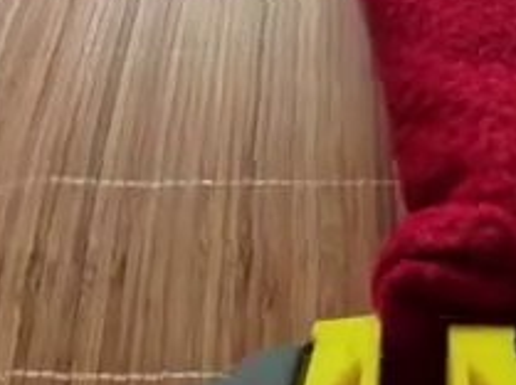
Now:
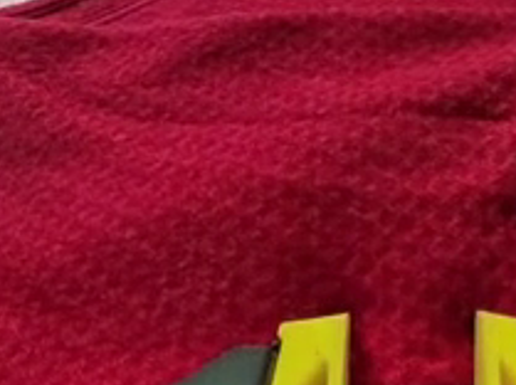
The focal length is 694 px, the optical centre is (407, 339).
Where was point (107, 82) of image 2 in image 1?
out of view
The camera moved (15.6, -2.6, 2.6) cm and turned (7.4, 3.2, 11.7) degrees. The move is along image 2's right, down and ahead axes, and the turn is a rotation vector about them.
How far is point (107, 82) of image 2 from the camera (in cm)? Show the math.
In image 1: out of view, so can't triangulate
Depth ≈ 22.8 cm
